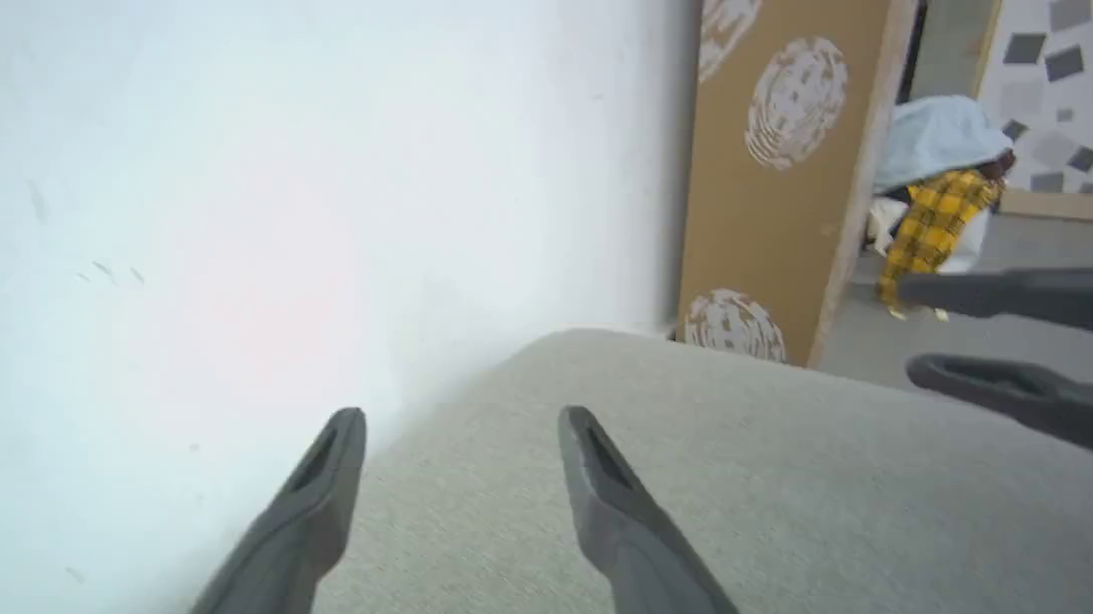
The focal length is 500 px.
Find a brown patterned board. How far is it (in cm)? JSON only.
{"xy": [775, 181], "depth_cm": 85.4}
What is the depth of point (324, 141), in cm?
44.6
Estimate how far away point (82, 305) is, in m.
0.344
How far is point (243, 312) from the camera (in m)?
0.431
